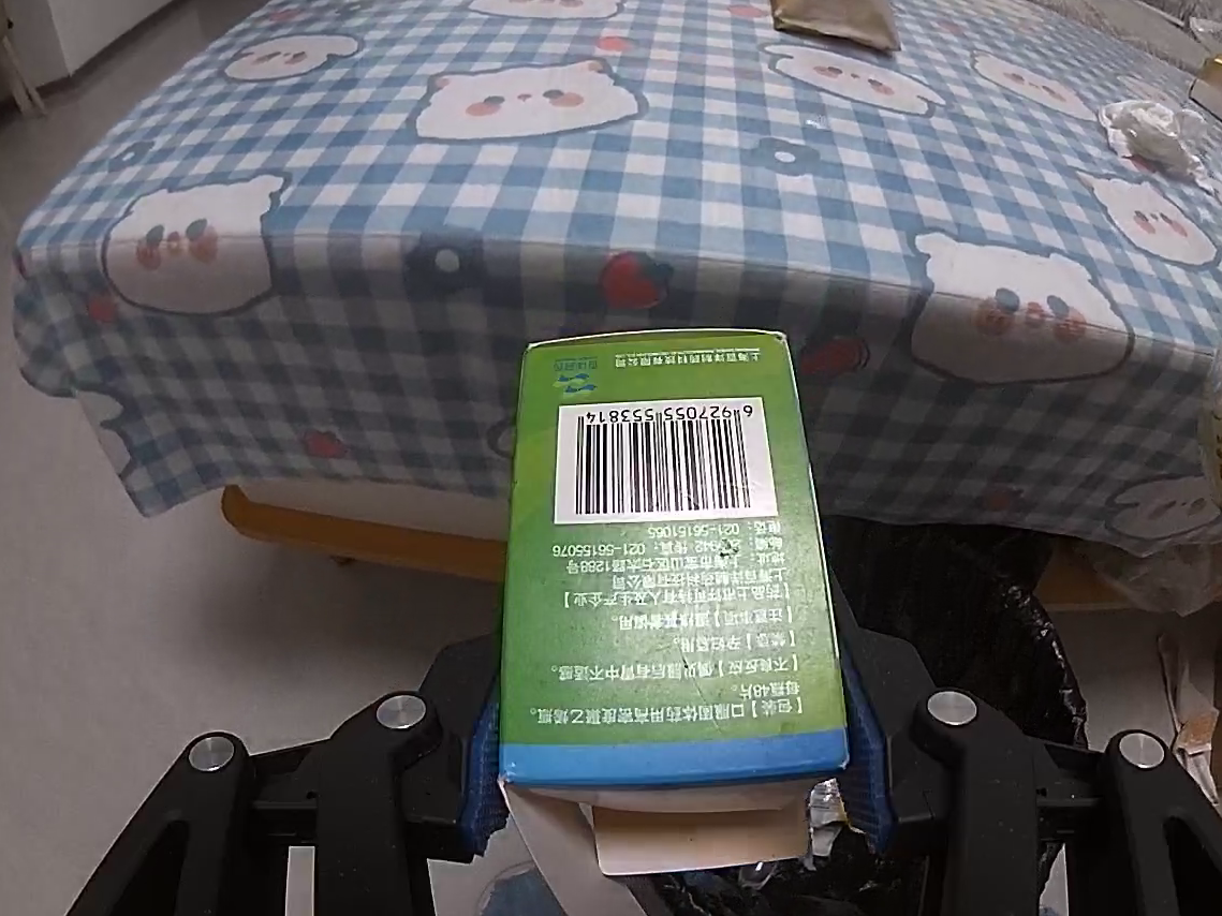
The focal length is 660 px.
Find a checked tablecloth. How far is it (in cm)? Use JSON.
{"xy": [573, 177], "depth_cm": 23.3}
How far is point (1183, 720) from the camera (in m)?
0.548
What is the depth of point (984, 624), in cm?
38.4
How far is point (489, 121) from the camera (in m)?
0.256
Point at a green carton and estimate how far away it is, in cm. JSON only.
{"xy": [664, 552], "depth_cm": 9.2}
